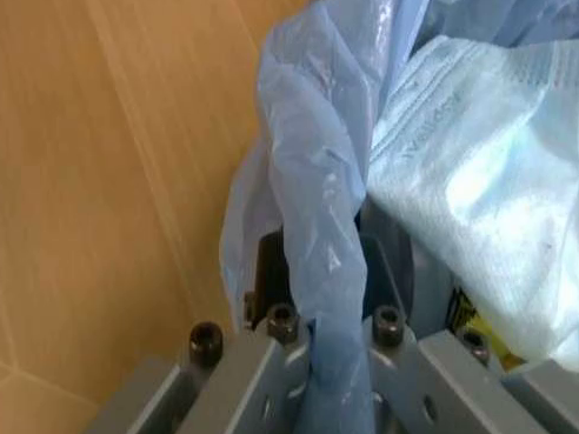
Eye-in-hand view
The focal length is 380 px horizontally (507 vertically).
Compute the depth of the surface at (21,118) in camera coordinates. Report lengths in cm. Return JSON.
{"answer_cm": 34.0}
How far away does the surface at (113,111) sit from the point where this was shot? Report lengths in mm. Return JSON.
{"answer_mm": 358}
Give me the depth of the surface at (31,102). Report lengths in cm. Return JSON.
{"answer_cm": 34.5}
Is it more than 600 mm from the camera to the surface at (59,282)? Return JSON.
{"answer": false}
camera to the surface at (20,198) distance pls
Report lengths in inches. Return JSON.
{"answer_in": 12.7}
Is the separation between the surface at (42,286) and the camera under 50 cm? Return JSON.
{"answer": true}
